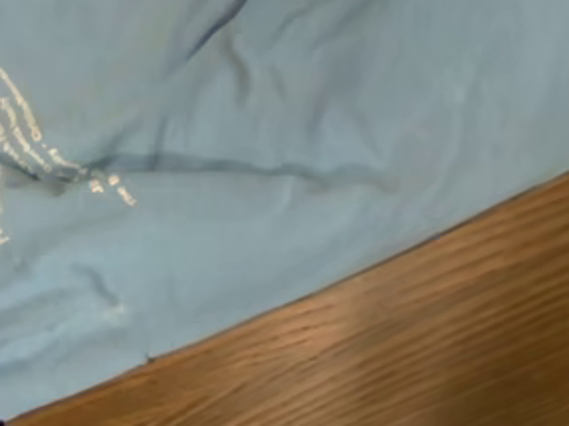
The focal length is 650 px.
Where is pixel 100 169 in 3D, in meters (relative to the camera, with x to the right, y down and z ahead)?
(-0.093, -0.022, 0.330)

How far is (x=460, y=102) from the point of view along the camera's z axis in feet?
0.96

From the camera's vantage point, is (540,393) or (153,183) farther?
(153,183)

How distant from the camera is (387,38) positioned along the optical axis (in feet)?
1.00

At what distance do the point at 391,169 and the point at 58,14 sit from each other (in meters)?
0.19

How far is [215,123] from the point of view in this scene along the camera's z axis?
0.32m

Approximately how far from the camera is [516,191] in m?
0.29

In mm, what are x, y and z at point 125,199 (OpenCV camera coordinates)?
(-79, -7, 325)

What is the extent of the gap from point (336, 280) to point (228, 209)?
62mm

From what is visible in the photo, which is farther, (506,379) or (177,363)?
(177,363)

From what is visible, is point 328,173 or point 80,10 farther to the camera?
point 80,10

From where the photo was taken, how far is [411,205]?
29.5 centimetres

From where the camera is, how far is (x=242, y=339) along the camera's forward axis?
30.7 centimetres

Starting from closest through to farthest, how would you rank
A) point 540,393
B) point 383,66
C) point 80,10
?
point 540,393, point 383,66, point 80,10

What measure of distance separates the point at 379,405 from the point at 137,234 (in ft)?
0.47

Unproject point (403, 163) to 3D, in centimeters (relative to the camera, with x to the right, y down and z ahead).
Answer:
(5.6, -2.3, 29.7)

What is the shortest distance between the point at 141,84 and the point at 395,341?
0.18m

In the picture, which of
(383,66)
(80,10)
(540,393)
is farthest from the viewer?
(80,10)

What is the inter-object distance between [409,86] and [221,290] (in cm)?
13.2

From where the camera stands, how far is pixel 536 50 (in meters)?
0.29

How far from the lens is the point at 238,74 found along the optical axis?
31.8 cm

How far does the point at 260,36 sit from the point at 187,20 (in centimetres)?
4.0

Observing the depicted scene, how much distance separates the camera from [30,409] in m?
0.33
